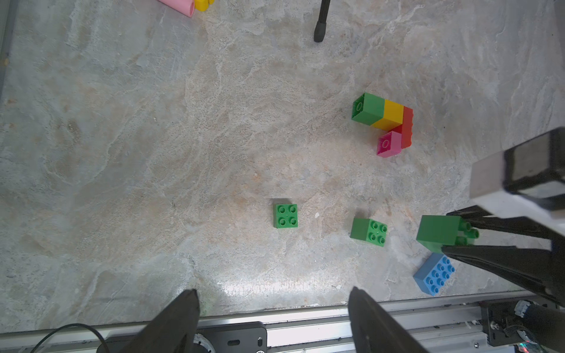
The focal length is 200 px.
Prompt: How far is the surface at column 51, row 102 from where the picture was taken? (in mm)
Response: 242 millimetres.

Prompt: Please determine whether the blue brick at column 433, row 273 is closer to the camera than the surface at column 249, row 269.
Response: No

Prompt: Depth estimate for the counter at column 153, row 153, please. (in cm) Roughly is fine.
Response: The camera is 26 centimetres from the counter at column 153, row 153.

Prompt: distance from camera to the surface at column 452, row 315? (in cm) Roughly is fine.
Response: Roughly 35 centimetres from the viewpoint.

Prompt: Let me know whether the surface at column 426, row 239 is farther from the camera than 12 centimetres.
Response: Yes

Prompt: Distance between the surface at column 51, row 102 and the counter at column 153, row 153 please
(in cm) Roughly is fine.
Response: That's roughly 13 centimetres.

